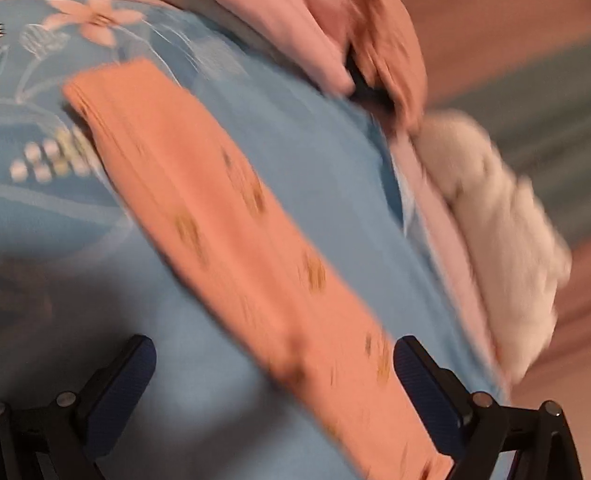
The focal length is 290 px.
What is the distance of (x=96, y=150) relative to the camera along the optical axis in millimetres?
108

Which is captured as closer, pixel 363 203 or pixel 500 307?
pixel 363 203

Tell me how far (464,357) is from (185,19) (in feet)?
1.861

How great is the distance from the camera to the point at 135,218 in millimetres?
114

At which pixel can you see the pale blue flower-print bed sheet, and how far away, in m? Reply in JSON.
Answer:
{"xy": [231, 443], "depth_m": 0.103}

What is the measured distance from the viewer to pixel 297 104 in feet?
0.962

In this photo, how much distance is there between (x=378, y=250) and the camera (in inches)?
11.90

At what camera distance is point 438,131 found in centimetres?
40.6

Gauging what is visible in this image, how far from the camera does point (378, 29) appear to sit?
32.0cm

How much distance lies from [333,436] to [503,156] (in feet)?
4.028

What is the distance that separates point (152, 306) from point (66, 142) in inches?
3.40

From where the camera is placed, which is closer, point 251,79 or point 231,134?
point 231,134

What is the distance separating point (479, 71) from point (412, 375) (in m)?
1.258

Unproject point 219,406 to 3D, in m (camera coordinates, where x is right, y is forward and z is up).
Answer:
(-0.033, 0.108, -0.073)

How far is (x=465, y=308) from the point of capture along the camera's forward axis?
39.0cm

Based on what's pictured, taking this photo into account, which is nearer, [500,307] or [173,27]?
[173,27]

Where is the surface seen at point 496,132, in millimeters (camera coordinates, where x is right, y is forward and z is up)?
(818, 902, 445)

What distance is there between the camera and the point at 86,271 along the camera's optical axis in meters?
0.089
